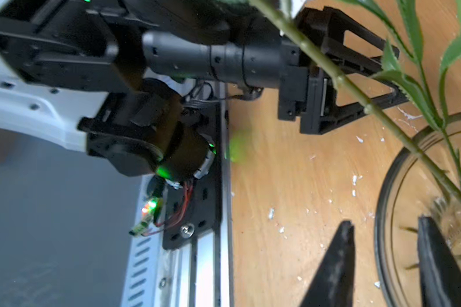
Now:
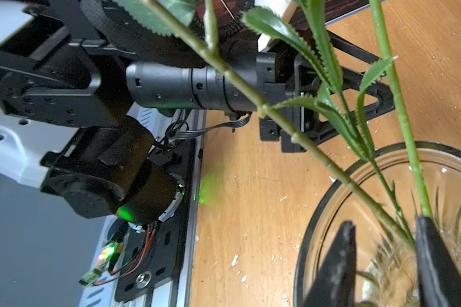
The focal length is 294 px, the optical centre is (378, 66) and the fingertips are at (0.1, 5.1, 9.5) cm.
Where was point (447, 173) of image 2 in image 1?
out of view
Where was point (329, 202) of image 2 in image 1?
[396, 170]
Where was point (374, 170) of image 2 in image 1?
[441, 138]
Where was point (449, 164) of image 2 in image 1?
out of view
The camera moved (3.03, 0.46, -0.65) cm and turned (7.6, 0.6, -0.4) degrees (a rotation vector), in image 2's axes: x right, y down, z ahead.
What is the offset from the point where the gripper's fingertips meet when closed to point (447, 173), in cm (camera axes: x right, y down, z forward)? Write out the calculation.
Match in image 1: out of view, so can't triangulate
Depth ~ 14.5 cm
Right of the camera ~ 3.4 cm
Down from the camera ~ 4.9 cm
Offset = (right, down, depth) - fingertips = (3.4, 4.9, 14.5) - (0.1, 5.1, 9.5) = (3.3, -0.2, 5.0) cm
Is that point where the fingertips would close? no
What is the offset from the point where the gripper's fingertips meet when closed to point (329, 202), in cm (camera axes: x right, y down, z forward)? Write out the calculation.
Match in image 1: (396, 170)
Lens distortion: small
Corrected for the turn = (396, 170) rotated by (-7.6, -0.6, 0.4) degrees = (393, 216)
Parallax in x = 393 - 329 = 64 px
Pixels from centre = 393 - 378 = 15 px
Depth = (focal length * move right - pixels from centre * move ahead) / parallax = (294 * 3.03 - 15 * (-0.65)) / 64 = (890.82 - (-9.75)) / 64 = 900.57 / 64 = 14.1 cm
Right of the camera ~ -2.4 cm
Down from the camera ~ 6.1 cm
Offset = (right, down, depth) - fingertips = (-2.4, 6.1, 14.1) - (0.1, 5.1, 9.5) = (-2.5, 1.0, 4.6) cm
Is that point where the fingertips would close? no
